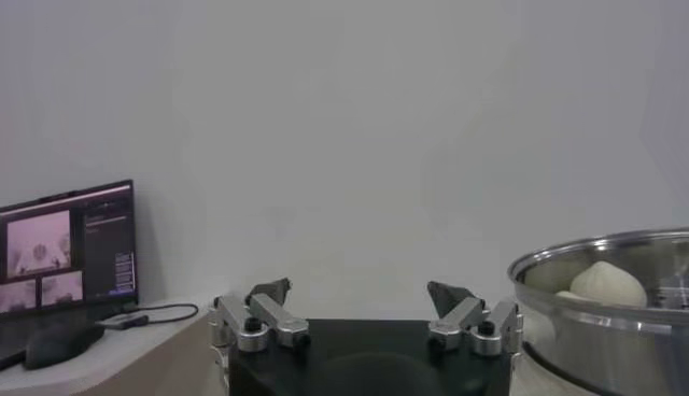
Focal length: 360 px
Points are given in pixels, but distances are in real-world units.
direct distance the spot at <239, 29>–the spot at <528, 141> ... 60.5 centimetres.
the spot at <563, 95> camera distance ... 61.0 centimetres.
the spot at <390, 279> depth ... 66.7 centimetres.
farther item, the spot at <12, 129> vs the spot at <528, 141> ... The spot at <12, 129>.
the spot at <245, 206> z distance from camera ... 71.8 centimetres.
the spot at <245, 206> → the spot at <41, 207> length ... 46.4 centimetres.
